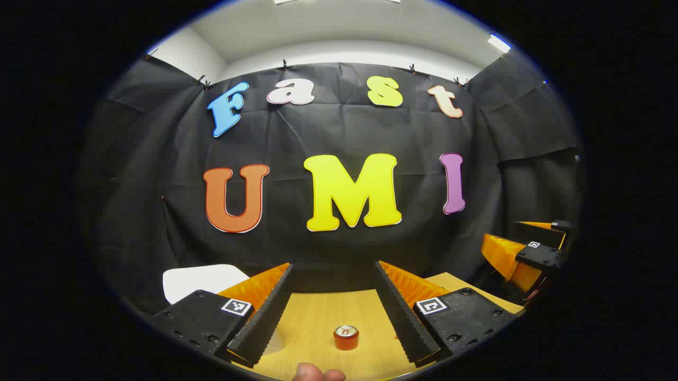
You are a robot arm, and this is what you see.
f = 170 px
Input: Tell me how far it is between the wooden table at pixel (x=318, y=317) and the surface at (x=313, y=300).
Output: My estimate is 123 mm.
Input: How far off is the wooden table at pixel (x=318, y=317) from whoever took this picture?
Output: I'd estimate 443 mm.
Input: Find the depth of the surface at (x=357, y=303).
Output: Around 528 mm.
